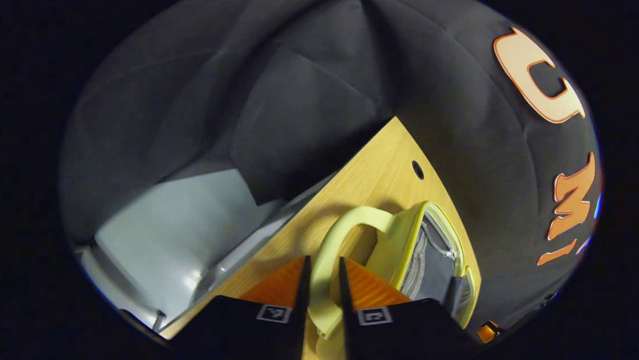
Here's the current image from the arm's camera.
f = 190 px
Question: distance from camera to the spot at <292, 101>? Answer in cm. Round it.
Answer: The camera is 53 centimetres from the spot at <292, 101>.

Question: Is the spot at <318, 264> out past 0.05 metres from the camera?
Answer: Yes

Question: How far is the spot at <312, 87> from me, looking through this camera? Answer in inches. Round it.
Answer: 19 inches.

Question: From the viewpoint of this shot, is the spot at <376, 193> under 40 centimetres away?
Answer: Yes

